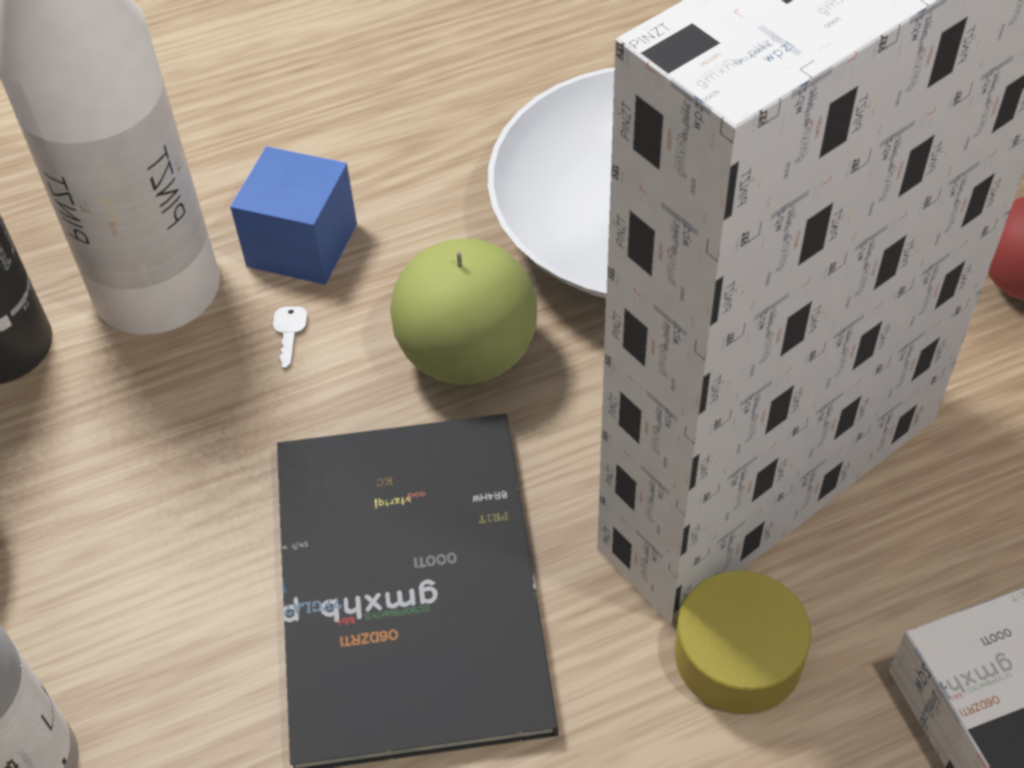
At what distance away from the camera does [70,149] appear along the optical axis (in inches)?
27.72

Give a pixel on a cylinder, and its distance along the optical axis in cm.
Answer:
(742, 641), 66.0 cm

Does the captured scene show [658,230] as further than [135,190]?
No

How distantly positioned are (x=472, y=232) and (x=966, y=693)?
15.69 inches

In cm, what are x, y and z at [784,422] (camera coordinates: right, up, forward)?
(12.0, -1.7, 62.2)

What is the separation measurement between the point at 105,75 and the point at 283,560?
0.253 metres

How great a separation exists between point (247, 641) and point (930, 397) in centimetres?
37.1

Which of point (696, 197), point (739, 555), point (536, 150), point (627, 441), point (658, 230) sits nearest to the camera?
point (696, 197)

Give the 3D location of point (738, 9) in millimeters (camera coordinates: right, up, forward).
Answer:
(75, 124, 469)

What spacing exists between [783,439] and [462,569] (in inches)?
6.99

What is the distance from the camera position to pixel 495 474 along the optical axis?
742mm

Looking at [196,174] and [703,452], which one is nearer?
[703,452]

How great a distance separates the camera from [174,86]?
951 millimetres

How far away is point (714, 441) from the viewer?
0.584 m

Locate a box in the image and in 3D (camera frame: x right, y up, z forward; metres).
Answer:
(789, 259), at (0.102, 0.046, 0.520)

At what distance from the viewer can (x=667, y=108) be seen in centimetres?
46.0

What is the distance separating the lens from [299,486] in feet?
2.430

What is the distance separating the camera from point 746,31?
46.2 cm

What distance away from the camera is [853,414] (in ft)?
2.213
